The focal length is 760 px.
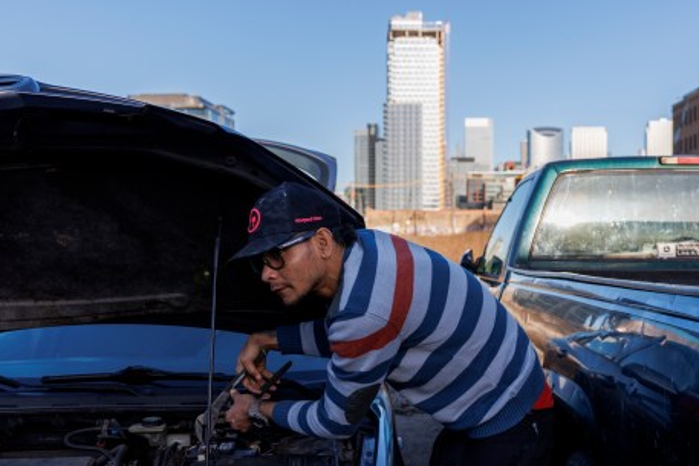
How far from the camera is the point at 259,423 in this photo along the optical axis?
2757 millimetres

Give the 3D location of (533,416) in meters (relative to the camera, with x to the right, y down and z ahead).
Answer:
(0.64, 0.64, 2.63)

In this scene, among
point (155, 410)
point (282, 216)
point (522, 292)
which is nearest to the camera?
point (282, 216)

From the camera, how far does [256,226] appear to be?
7.51 feet

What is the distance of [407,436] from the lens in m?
6.50

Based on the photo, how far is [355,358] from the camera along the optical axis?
7.44 ft

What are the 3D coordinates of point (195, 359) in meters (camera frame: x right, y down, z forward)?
(-0.72, 0.60, 3.64)

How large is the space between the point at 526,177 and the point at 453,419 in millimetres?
2735

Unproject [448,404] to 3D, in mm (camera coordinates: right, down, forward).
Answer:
(332, 571, 2523)

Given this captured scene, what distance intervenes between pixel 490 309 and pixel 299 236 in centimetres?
71

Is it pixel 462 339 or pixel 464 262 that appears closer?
pixel 462 339

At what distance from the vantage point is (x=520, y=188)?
5041 millimetres

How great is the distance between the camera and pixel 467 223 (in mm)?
55170

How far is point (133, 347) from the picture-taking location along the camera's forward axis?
3.73m

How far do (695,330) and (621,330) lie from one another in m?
0.51

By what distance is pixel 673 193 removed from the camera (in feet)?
15.0

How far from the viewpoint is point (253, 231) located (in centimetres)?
229

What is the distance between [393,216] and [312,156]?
173ft

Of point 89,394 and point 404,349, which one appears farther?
point 89,394

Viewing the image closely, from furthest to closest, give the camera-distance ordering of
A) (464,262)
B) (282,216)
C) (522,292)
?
1. (464,262)
2. (522,292)
3. (282,216)

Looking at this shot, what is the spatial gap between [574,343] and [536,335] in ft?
2.33

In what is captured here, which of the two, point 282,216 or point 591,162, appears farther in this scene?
point 591,162

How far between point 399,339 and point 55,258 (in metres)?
1.88
